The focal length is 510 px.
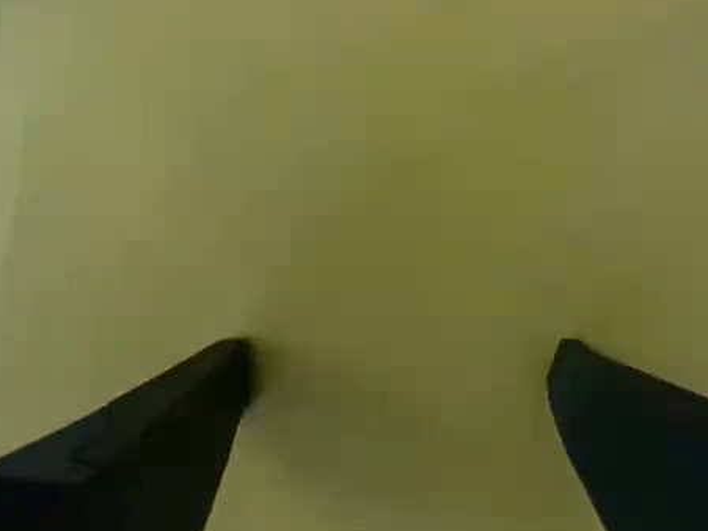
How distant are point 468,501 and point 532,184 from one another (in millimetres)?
76

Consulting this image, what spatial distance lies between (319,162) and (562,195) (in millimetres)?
56

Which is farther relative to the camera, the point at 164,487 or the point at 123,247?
the point at 123,247

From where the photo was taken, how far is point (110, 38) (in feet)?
0.349

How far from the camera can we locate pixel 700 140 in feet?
0.390

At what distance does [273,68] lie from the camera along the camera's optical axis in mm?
110

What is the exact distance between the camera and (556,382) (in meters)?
0.102

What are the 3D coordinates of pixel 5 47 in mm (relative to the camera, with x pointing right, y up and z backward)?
(-73, 45, -105)

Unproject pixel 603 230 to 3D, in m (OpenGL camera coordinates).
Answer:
(0.058, 0.008, -0.118)

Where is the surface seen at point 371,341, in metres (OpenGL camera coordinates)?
(0.004, -0.017, -0.115)

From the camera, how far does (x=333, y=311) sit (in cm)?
11.4

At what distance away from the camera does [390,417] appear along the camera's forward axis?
0.117m

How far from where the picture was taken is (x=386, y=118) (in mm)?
112

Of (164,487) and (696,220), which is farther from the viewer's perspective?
(696,220)

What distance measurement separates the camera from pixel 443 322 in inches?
4.59

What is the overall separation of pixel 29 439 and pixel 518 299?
4.52 inches

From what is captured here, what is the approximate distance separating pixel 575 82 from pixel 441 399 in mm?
78

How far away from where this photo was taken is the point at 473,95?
11.4 centimetres

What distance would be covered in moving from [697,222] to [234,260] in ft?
0.351

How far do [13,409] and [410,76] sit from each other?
0.114 meters

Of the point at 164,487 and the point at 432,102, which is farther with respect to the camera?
the point at 432,102
